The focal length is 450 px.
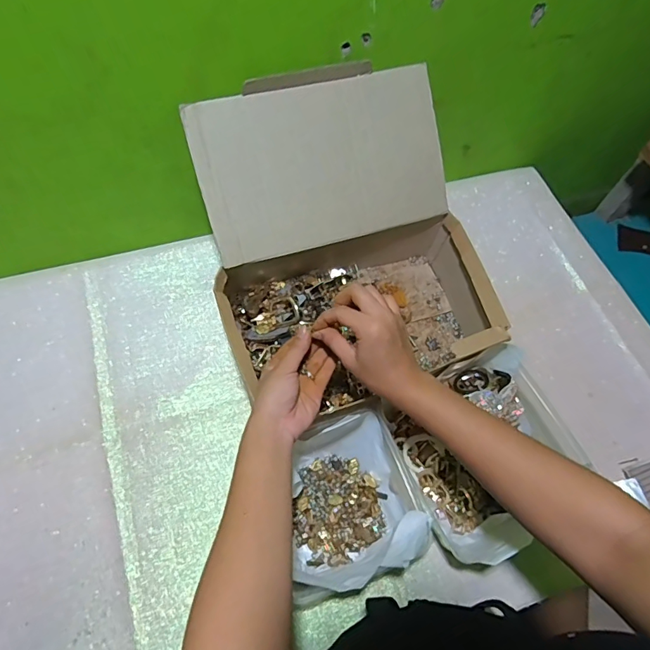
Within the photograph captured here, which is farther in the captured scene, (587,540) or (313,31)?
(313,31)

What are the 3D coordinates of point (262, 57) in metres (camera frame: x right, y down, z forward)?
(-0.071, -0.306, 0.518)

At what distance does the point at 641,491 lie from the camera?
554 millimetres

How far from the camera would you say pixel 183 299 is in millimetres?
666

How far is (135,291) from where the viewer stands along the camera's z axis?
26.22 inches

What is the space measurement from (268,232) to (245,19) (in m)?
0.228

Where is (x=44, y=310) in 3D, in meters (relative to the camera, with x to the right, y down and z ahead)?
(-0.394, -0.021, 0.636)

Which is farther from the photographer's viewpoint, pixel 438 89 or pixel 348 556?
pixel 438 89

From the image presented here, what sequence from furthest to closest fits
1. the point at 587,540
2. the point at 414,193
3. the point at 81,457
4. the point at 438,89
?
1. the point at 438,89
2. the point at 414,193
3. the point at 81,457
4. the point at 587,540

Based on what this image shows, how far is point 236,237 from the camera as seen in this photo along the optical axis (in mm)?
557

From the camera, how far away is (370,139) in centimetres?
57.9

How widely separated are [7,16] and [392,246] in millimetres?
494

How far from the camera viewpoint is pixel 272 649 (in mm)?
306

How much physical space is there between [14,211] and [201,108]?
0.926 ft

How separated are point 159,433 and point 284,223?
30.7cm

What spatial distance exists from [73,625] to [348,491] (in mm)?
314

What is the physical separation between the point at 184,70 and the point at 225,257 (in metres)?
0.208

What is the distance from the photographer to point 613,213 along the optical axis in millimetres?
969

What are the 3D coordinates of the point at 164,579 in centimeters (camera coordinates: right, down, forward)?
(-17.4, 27.6, 49.1)

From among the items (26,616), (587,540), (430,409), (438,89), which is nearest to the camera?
(587,540)

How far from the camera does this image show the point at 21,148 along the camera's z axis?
511 millimetres

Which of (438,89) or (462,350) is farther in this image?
(438,89)

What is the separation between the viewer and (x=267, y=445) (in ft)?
1.324
